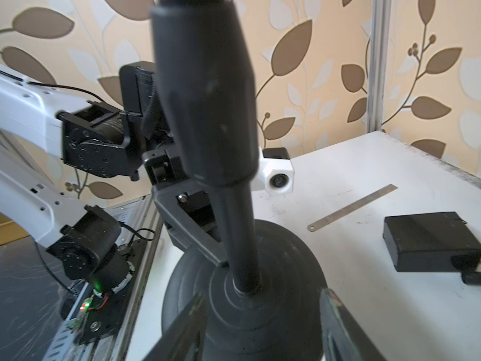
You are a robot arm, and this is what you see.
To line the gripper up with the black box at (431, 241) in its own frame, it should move 24.0 cm to the right and 11.3 cm down.
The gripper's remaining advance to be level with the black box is 17.1 cm.
